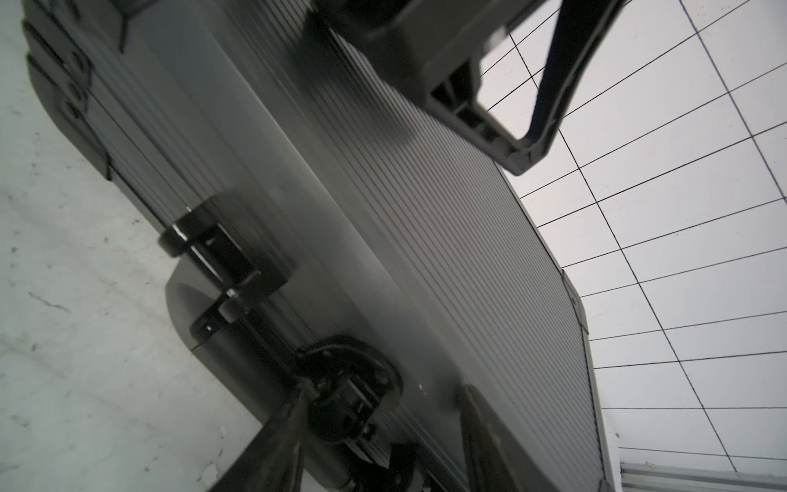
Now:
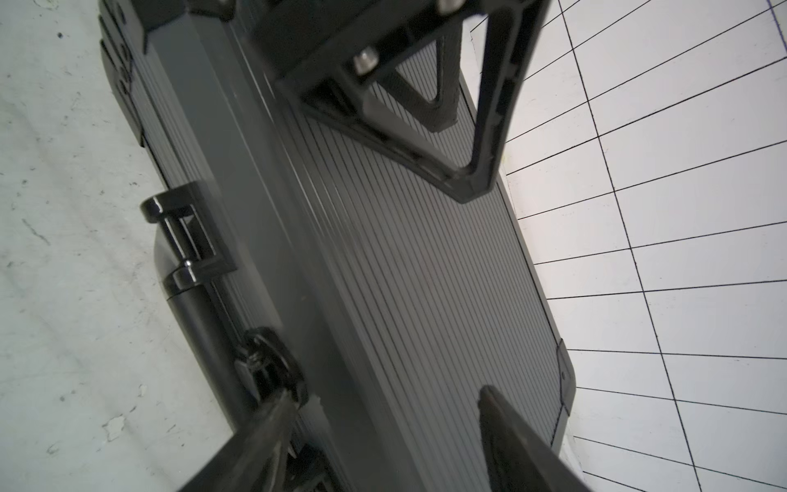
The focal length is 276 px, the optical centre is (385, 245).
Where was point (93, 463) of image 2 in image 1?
out of view
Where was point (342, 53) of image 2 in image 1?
moved
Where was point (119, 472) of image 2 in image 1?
out of view
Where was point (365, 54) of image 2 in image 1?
moved
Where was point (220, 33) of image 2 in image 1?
moved
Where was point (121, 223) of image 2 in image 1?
[139, 267]
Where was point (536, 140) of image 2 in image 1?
hidden
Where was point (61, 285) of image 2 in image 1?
[100, 352]
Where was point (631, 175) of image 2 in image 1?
hidden
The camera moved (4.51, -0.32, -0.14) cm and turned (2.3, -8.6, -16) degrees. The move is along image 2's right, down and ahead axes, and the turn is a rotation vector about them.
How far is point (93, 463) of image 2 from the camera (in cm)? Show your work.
Same point in image 1: out of view, so can't triangulate
Depth ≈ 12.1 cm
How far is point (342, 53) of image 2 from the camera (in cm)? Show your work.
Same point in image 1: it moved, so can't triangulate
Depth ≈ 6.3 cm
